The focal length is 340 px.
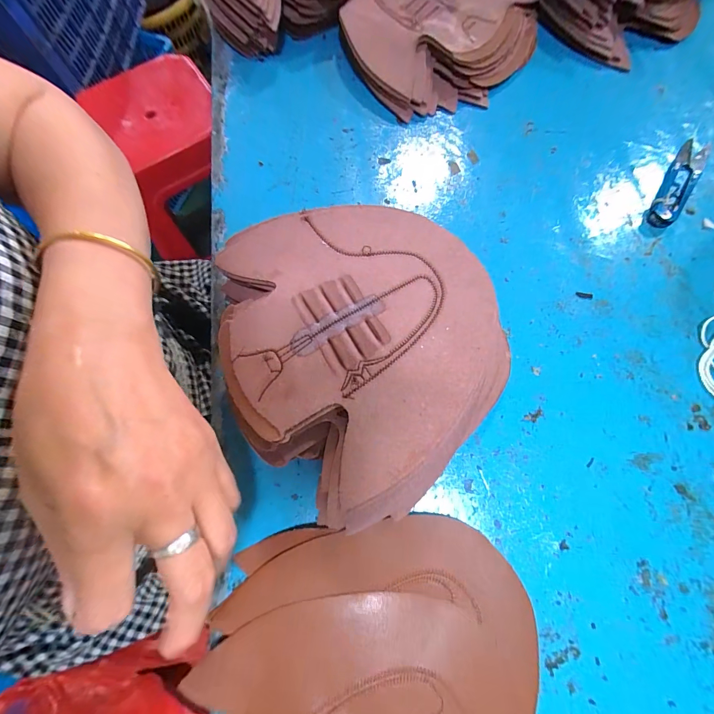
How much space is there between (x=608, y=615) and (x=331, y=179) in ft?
1.250

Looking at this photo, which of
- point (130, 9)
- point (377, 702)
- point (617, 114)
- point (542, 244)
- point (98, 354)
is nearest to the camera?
point (98, 354)

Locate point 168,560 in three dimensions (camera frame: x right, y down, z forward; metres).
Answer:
(-0.078, 0.084, 0.140)

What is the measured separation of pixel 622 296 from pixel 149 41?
143.6cm

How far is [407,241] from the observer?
0.228 metres

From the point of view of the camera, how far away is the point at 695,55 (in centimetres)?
34.6

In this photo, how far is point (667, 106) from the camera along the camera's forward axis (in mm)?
326

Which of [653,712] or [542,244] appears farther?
[542,244]

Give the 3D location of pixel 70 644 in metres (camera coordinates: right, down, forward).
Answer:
(-0.241, 0.242, 0.285)

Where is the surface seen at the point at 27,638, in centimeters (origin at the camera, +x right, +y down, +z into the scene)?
(-26.2, 22.4, 27.0)

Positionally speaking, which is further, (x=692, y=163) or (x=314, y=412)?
(x=692, y=163)

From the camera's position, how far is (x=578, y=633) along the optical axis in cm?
20.2

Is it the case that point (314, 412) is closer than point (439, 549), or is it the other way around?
point (314, 412)

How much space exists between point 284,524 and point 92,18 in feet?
4.301

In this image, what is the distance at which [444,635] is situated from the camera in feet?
0.646

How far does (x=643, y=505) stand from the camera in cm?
22.1

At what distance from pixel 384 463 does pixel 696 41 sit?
1.788 feet

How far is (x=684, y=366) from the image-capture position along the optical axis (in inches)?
9.78

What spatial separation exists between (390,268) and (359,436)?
0.353 feet

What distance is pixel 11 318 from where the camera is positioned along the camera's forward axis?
0.558 feet

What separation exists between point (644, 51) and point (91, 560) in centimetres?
60.3

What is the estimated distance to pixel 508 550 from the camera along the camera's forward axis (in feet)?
0.714

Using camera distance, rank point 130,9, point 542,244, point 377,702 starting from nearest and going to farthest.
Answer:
1. point 377,702
2. point 542,244
3. point 130,9
